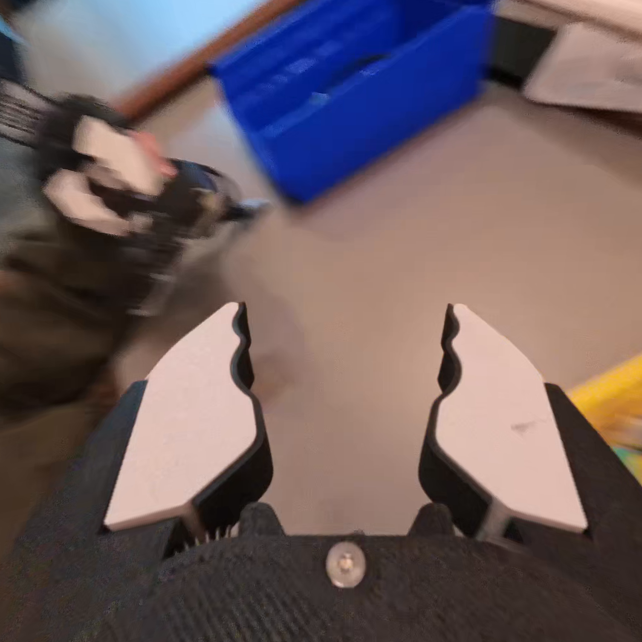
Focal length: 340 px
the blue bin at (x=358, y=79) depth = 34 centimetres
pixel (x=228, y=227) distance to camera = 47 centimetres
line length pixel (x=624, y=223) to the blue bin at (x=358, y=79) = 28 centimetres
distance camera to pixel (x=59, y=427) = 37 centimetres
depth of pixel (x=576, y=279) = 27 centimetres
pixel (x=157, y=510) camera distance = 6 centimetres
pixel (x=576, y=279) to pixel (x=559, y=579) dist = 30 centimetres
closer to camera (pixel (x=559, y=579) vs pixel (x=624, y=223)) = pixel (x=559, y=579)
